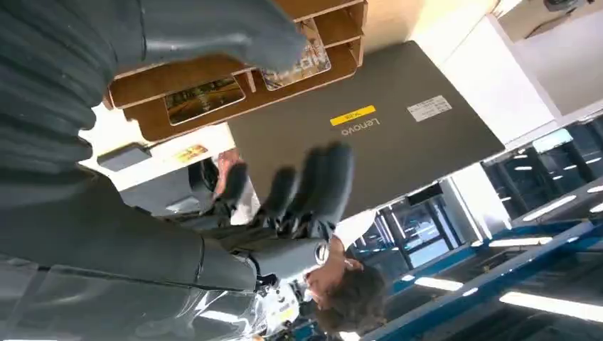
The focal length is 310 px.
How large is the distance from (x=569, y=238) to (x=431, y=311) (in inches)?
94.39

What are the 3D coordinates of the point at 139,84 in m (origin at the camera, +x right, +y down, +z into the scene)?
(-0.117, -0.063, 0.221)

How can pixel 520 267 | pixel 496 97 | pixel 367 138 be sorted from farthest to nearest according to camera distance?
pixel 520 267 > pixel 496 97 > pixel 367 138

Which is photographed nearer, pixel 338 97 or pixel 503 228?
pixel 338 97

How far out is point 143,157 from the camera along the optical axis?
52.1 cm

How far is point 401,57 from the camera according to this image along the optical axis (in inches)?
20.60

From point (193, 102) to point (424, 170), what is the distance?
1.054 feet

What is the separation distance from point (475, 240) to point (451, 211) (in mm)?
627

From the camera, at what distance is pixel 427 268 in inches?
208.92

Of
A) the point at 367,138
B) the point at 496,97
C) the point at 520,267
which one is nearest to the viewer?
the point at 367,138

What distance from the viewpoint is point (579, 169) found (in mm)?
5206

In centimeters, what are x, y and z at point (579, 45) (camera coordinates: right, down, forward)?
(75.0, -34.3, 82.3)

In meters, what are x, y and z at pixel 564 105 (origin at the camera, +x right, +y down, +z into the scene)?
(0.640, -0.164, 0.742)

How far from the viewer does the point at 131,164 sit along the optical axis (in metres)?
0.524

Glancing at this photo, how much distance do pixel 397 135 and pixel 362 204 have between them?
0.406 ft

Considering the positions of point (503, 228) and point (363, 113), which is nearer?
point (363, 113)

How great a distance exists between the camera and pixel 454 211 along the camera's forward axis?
5390 millimetres

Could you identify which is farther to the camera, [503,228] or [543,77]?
[503,228]

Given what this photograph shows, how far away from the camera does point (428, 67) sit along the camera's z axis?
1.681 feet

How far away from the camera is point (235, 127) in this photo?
465 mm

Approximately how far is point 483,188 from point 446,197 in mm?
632

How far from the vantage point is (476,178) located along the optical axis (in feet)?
17.659

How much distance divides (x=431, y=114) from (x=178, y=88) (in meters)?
0.379
